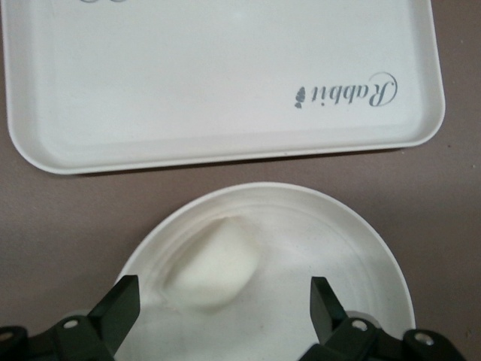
To centre the tray near (129, 84) in the next shot, should the wrist yaw right or left?
=> Left.
Is the claim 'the tray near (129, 84) is not on the left side of the photo' correct?
=> No.
